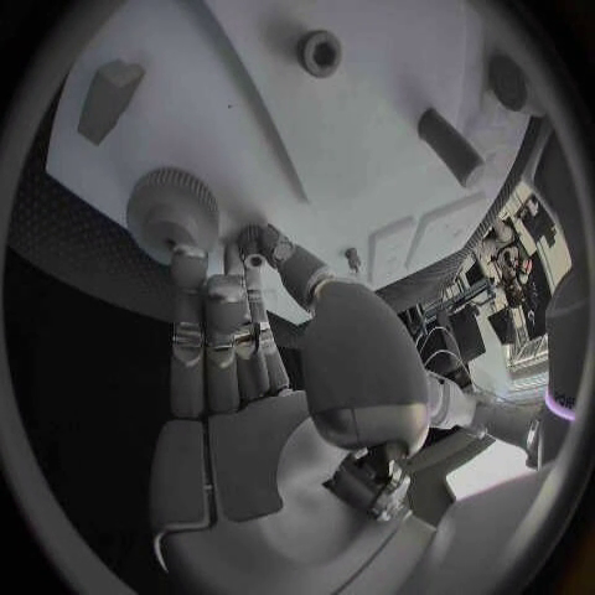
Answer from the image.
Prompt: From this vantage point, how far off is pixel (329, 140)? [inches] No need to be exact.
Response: 3

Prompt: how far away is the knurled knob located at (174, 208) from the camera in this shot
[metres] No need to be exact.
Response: 0.07

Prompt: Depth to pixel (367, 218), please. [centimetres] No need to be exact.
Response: 13

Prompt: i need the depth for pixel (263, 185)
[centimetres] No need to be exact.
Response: 9

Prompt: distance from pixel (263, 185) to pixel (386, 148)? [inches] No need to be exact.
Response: 3

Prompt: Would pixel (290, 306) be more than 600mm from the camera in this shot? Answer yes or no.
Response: No

